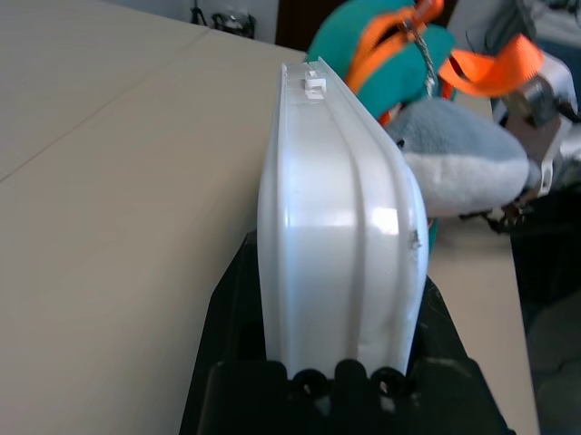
- The surface at <52, 409> is how far from the camera?
[A] 454 mm
[B] 253 mm
- B
- Report the depth value at the surface at <242, 311>.
[A] 81 mm
[B] 312 mm
[C] 127 mm
[D] 199 mm
- A
- Okay, how far behind the surface at <358, 294> does the surface at <442, 53> sit?
[A] 162 mm
[B] 45 mm
[C] 308 mm
[D] 85 mm
- A
- distance from camera to the surface at <323, 251>?
[A] 19 mm
[B] 67 mm
[C] 126 mm
[D] 36 mm
- B
- Between the surface at <52, 409> and the surface at <242, 311>, how far is it?
[A] 434 mm
[B] 261 mm
[C] 719 mm
- B
- Tell me the distance from the viewpoint to the surface at <408, 254>.
[A] 40 mm
[B] 109 mm
[C] 24 mm
[D] 66 mm
- D
